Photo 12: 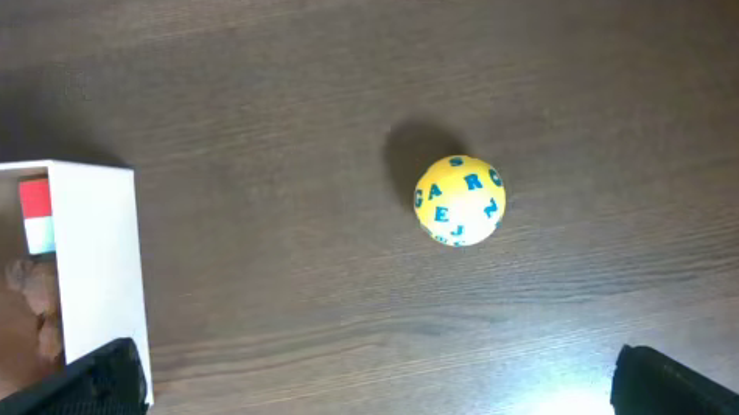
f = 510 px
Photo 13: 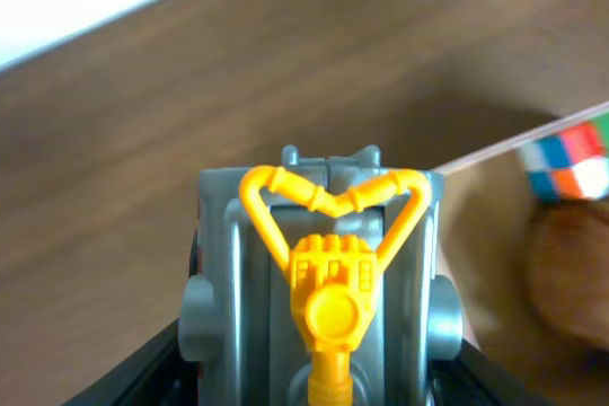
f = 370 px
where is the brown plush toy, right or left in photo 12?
left
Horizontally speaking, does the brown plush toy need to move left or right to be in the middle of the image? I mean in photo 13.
left
